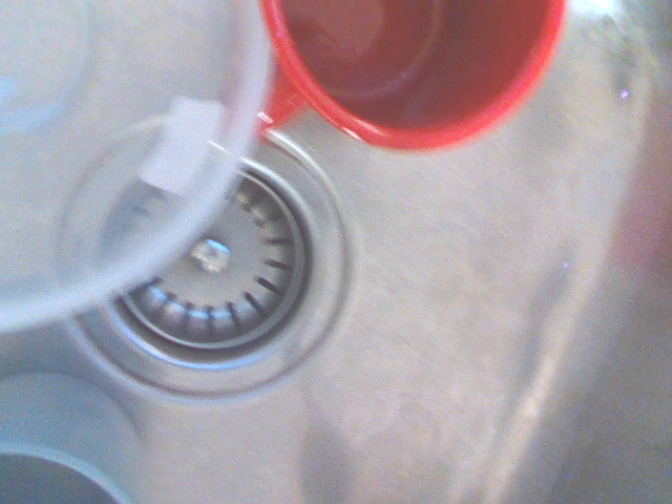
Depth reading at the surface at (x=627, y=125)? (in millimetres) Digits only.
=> 283
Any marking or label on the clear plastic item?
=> Yes, there's a plain whitish rectangular patch near its rim.
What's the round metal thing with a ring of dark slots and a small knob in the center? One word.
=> Strainer
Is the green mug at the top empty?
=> The mug at the top is red, not green, and it looks empty.
